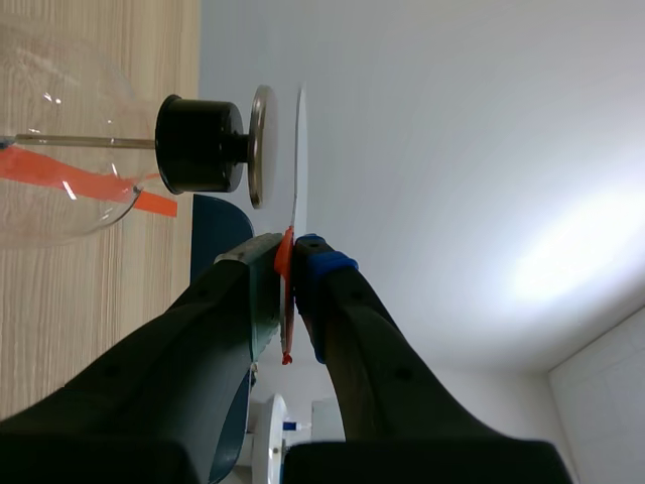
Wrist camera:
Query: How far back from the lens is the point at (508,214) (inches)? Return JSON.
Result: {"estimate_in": 58.3}
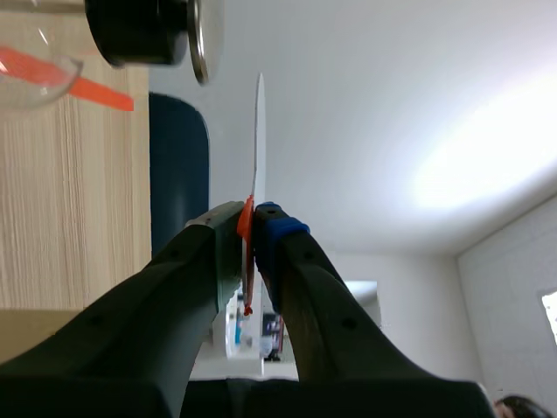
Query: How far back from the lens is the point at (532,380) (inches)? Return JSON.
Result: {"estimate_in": 76.0}
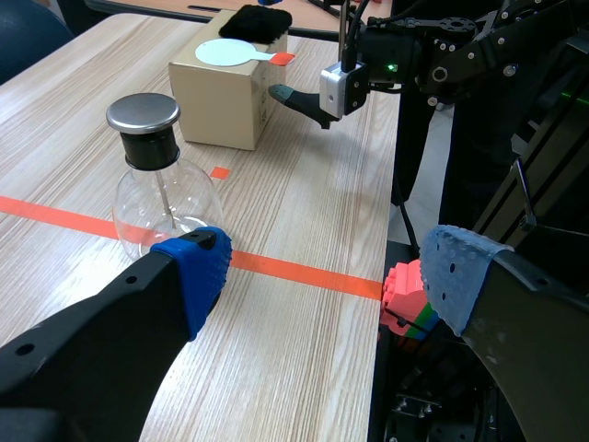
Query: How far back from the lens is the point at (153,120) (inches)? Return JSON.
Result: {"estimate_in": 9.6}
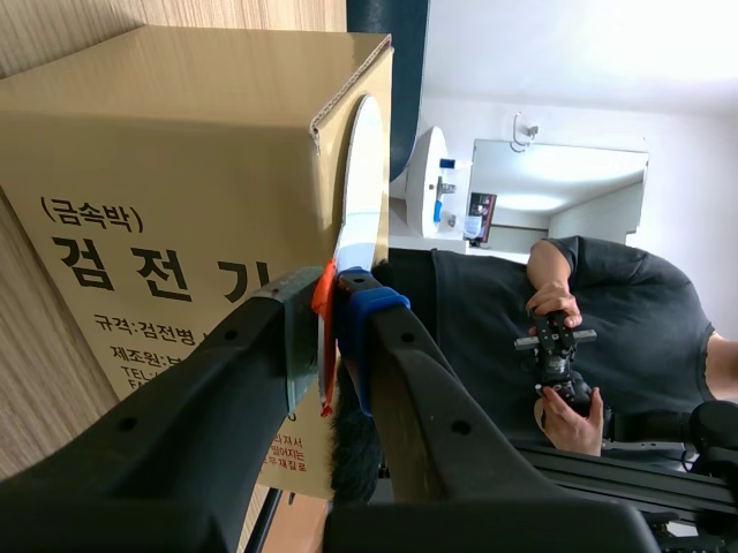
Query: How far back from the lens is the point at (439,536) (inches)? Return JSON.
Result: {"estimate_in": 1.5}
